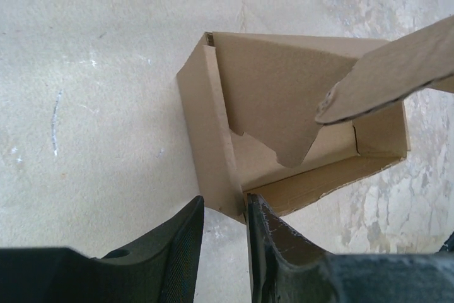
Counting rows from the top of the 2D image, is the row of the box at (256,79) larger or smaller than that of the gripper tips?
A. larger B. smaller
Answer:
B
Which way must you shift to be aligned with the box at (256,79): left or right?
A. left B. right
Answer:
B
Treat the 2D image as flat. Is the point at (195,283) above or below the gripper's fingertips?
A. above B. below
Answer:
B
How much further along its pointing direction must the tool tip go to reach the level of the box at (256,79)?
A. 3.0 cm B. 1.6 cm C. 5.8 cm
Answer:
A
